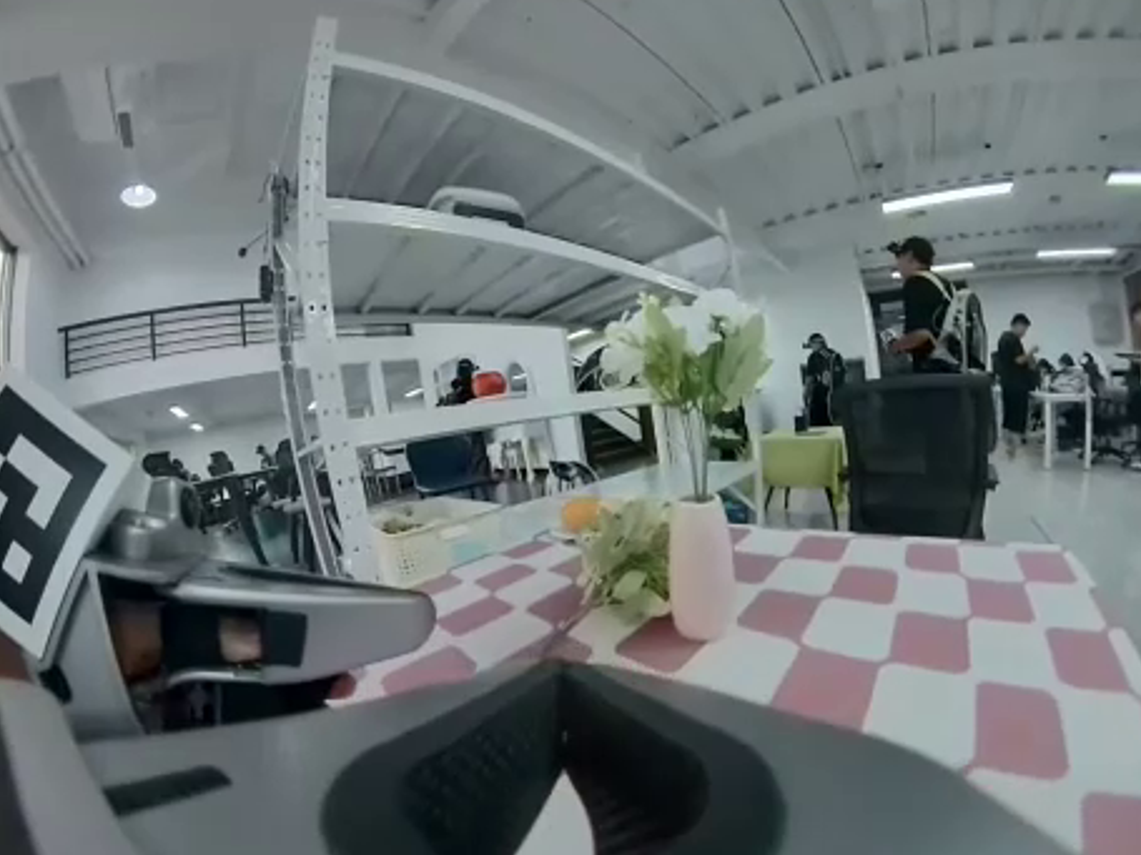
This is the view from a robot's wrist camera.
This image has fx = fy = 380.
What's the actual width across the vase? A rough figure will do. 54 mm
